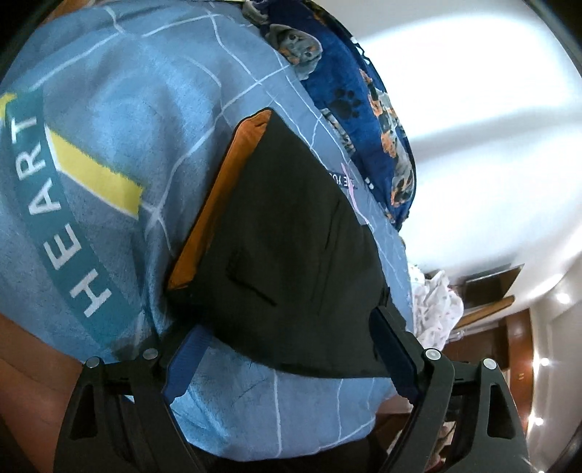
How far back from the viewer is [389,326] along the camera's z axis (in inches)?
3.46

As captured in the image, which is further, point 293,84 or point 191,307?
point 293,84

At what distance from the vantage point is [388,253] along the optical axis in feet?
1.943

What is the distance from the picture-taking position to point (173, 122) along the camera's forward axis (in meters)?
0.106

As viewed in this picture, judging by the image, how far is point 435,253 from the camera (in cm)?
116.1

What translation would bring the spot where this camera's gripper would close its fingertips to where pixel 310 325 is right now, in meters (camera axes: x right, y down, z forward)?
(0.015, 0.026, 0.035)

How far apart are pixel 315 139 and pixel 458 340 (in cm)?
382.1

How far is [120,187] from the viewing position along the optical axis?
8.7 centimetres

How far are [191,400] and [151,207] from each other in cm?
10.0

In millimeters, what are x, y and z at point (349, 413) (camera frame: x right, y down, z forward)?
(74, 215, 221)

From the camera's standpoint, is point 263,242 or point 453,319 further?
point 453,319

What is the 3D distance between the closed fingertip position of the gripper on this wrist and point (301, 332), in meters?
0.037

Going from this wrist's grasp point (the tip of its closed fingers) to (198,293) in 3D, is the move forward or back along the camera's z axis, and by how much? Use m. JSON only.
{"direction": "back", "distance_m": 0.043}

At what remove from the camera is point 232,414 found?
10.2 cm

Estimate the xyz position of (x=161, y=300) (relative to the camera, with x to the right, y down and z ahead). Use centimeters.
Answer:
(-6.3, 2.6, 9.3)

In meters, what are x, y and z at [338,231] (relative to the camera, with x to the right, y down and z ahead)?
(0.045, -0.015, 0.216)

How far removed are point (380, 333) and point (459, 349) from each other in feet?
12.623

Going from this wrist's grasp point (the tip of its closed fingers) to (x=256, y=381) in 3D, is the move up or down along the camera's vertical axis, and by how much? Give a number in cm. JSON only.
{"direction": "down", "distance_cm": 5.5}

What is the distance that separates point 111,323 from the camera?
72 mm

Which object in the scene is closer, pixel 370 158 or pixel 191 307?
pixel 191 307

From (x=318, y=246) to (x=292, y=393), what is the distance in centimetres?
12.3

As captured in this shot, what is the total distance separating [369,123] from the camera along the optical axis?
1.405 feet

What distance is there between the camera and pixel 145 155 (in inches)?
3.56

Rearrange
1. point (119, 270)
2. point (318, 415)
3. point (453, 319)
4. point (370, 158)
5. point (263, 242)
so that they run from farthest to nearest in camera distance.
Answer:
point (453, 319) → point (370, 158) → point (318, 415) → point (263, 242) → point (119, 270)

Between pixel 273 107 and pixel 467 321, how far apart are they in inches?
108.59

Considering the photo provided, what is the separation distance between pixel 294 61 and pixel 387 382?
681mm

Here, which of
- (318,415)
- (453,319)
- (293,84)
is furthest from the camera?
(453,319)
